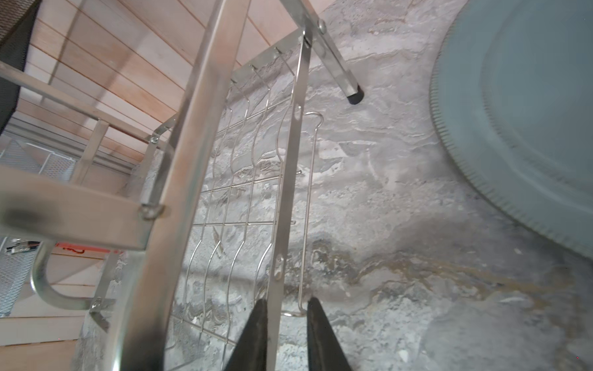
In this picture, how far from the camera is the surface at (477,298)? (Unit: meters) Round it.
About 0.13 m from the camera.

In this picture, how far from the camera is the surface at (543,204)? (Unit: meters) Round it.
About 0.12 m from the camera.

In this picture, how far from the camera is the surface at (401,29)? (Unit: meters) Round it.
About 0.23 m from the camera.

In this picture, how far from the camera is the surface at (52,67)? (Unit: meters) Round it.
About 0.42 m from the camera.

